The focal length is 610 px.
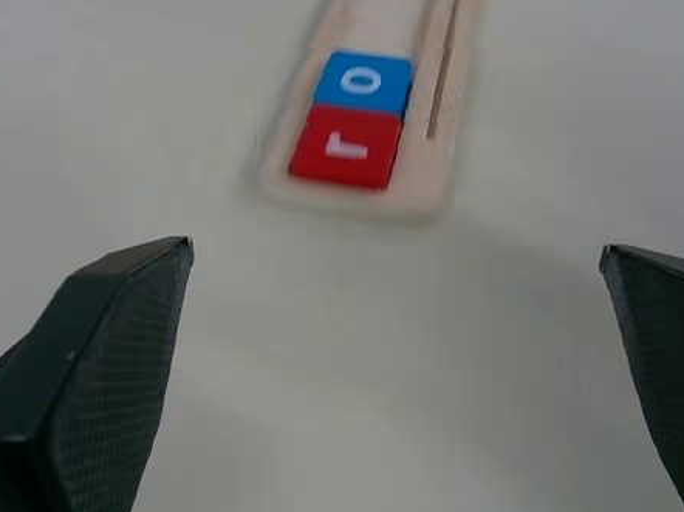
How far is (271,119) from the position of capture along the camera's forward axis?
221mm

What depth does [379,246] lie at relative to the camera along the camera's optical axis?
0.628 feet

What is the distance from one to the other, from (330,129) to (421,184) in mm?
37

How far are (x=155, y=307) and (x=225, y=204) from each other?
12.0 centimetres

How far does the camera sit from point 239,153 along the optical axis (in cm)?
21.3

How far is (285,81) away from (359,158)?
0.055 m

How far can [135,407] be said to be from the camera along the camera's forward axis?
0.257 ft

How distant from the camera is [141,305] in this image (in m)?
0.079

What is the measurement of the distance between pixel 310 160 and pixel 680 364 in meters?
0.143

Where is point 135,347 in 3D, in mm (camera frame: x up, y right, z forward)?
(-11, -26, 77)

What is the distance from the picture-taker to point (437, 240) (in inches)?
7.48

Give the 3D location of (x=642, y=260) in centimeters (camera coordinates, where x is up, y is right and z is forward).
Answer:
(-0.1, 4.5, 8.9)

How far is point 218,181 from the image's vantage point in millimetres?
207

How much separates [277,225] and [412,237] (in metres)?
0.044

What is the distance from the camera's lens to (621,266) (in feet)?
0.317

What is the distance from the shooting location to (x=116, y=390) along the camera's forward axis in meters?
0.072

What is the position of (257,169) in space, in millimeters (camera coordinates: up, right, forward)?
(30, -29, 210)
